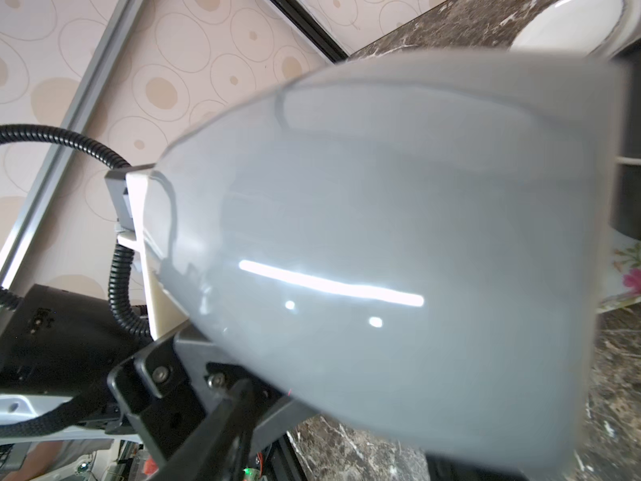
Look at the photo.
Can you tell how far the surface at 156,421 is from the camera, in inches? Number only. 5.1
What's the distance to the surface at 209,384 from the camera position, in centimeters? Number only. 13.1
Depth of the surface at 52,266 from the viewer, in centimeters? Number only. 57.3
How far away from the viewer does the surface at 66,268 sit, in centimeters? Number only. 58.4
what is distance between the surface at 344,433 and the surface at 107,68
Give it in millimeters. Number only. 708
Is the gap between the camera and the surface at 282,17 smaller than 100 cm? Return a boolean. true
